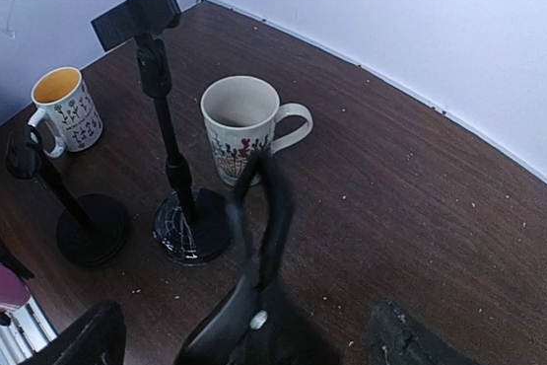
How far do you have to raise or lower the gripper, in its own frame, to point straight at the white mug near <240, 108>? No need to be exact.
Down 5 cm
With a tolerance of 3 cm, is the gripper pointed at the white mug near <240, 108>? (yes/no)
No
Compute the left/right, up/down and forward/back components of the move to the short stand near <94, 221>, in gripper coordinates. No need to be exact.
Left 21 cm, down 19 cm, forward 28 cm
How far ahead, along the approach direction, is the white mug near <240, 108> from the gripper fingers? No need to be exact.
Roughly 37 cm
